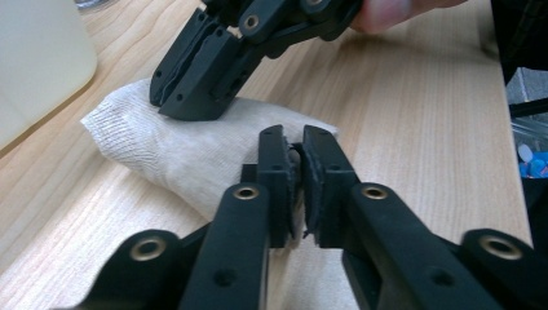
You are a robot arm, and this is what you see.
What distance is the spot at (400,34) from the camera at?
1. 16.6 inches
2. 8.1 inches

2.

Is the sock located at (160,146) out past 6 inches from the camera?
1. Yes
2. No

2.

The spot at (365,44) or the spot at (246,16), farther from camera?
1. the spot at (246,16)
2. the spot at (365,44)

2.

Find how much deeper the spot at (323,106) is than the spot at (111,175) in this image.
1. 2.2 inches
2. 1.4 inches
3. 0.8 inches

2.

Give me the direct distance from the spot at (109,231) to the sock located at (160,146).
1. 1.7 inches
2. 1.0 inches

1.

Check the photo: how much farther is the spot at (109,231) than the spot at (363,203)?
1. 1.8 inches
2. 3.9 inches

1.

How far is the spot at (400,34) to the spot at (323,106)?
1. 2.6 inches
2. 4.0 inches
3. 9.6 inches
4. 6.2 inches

2.

